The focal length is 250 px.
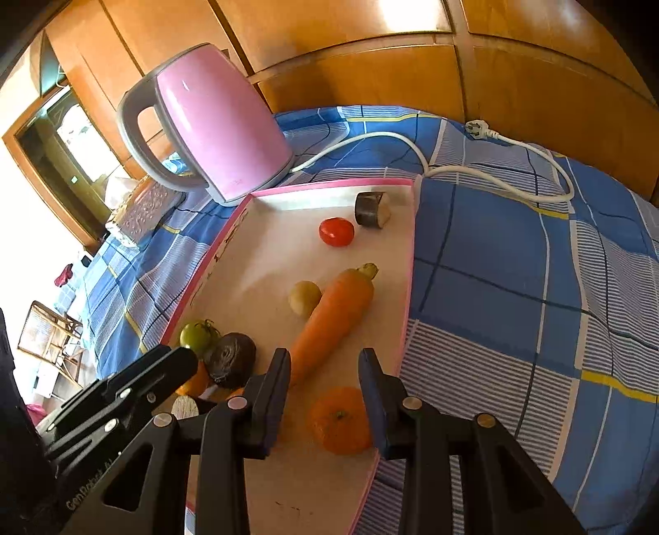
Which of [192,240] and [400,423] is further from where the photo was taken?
[192,240]

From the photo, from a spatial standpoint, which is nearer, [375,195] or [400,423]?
[400,423]

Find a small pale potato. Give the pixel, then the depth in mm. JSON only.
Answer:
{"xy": [304, 297], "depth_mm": 190}

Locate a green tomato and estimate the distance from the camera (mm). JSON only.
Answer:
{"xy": [197, 336], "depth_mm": 178}

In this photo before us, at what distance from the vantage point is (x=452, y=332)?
154mm

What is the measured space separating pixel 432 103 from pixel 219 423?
1.421 feet

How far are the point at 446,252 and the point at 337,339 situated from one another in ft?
0.373

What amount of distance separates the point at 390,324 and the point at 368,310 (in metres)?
0.020

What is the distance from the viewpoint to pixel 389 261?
0.646ft

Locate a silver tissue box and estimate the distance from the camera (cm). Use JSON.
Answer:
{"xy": [140, 210], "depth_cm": 39.4}

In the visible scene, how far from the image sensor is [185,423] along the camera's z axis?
0.067 metres

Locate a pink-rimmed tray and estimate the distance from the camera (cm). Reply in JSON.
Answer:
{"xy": [406, 288], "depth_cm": 15.2}

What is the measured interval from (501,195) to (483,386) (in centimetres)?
18.1

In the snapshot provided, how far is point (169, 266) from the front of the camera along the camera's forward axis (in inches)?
12.37

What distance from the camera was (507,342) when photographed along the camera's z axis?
0.447 feet

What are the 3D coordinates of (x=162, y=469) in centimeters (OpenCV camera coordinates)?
(-4.3, 4.8, 4.3)

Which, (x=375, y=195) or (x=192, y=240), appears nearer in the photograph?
(x=375, y=195)

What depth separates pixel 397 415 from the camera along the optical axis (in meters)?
0.073

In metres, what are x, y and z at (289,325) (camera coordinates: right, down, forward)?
(-0.026, 0.029, 0.193)

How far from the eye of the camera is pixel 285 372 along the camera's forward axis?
10.2 centimetres

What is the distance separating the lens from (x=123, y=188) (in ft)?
1.235

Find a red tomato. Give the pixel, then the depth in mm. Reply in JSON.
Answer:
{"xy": [337, 231], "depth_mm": 209}

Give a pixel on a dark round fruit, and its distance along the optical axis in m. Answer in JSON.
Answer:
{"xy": [231, 358], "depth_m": 0.163}
